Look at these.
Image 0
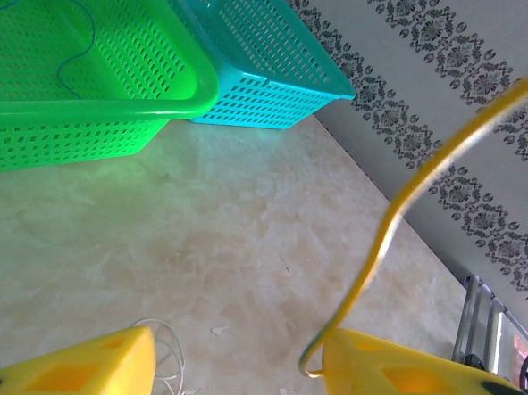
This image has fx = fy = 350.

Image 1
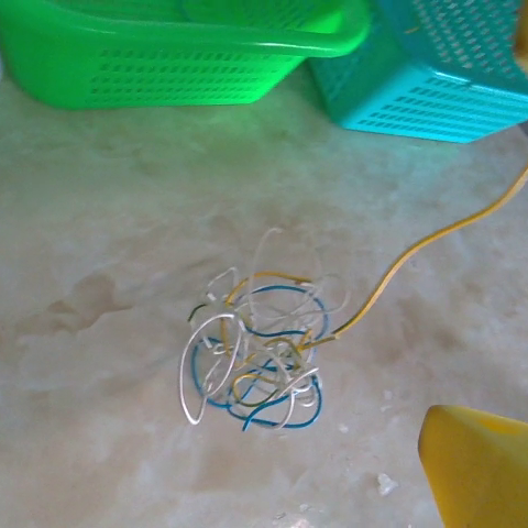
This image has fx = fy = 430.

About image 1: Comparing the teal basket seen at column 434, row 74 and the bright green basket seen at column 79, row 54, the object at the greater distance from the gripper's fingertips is the teal basket.
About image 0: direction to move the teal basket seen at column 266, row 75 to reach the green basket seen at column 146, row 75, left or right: left
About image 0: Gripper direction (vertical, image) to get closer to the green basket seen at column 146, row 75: up.
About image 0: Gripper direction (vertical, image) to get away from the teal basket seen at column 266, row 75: down.
